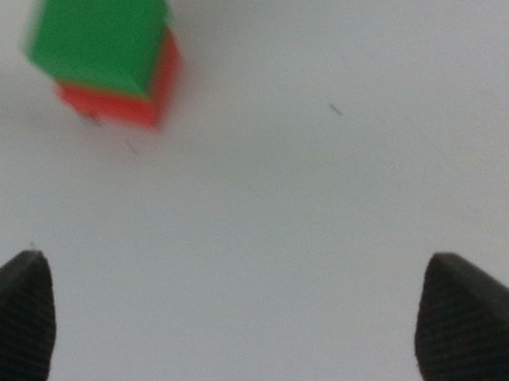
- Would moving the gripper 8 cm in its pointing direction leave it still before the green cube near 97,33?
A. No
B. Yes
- B
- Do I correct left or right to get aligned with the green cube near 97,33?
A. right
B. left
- B
